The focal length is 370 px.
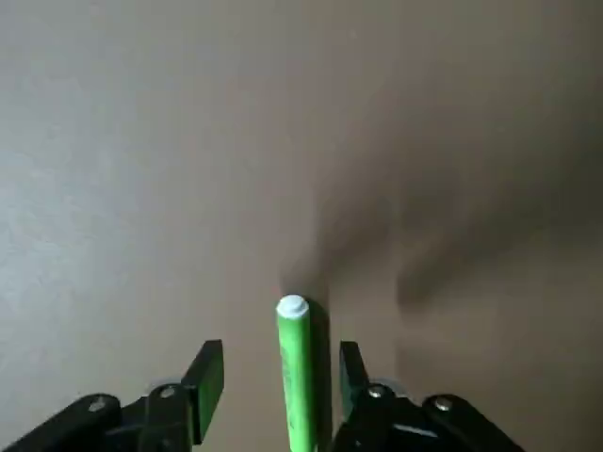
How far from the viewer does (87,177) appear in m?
0.16

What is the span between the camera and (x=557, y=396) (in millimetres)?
196

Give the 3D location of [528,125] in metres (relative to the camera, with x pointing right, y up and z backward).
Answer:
(0.090, 0.041, -0.145)

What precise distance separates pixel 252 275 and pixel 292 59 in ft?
0.31

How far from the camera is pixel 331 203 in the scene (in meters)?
0.16

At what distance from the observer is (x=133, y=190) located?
0.517 ft

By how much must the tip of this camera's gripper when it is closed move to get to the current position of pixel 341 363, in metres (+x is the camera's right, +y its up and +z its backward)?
(0.023, 0.003, 0.018)

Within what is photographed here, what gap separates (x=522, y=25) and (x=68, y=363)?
25.9 centimetres

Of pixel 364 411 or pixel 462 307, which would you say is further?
pixel 462 307

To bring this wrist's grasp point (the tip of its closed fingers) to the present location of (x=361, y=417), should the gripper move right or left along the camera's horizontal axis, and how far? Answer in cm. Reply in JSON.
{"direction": "right", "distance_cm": 2.3}

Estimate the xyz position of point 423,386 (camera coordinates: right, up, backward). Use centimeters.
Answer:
(6.5, -8.5, -19.5)

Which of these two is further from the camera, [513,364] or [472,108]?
[513,364]

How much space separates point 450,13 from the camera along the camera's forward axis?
131 mm

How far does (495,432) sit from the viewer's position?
3.46 inches

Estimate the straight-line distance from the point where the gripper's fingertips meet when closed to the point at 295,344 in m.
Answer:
0.02

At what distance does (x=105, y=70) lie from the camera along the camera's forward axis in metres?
0.14

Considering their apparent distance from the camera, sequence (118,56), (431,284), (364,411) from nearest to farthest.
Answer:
(364,411), (118,56), (431,284)

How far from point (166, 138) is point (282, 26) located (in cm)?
6.3

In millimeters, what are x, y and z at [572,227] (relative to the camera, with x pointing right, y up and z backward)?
(119, 0, -160)

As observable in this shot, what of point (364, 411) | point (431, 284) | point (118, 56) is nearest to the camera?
point (364, 411)

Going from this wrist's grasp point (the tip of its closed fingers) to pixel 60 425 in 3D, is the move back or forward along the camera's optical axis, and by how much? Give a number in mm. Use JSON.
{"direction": "back", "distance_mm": 64}

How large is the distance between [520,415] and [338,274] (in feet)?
0.45

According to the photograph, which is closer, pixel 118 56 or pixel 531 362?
pixel 118 56

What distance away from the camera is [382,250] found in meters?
0.17

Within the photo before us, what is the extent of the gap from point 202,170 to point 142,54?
1.92 inches

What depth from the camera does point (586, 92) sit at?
0.14 meters

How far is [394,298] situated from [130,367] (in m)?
0.14
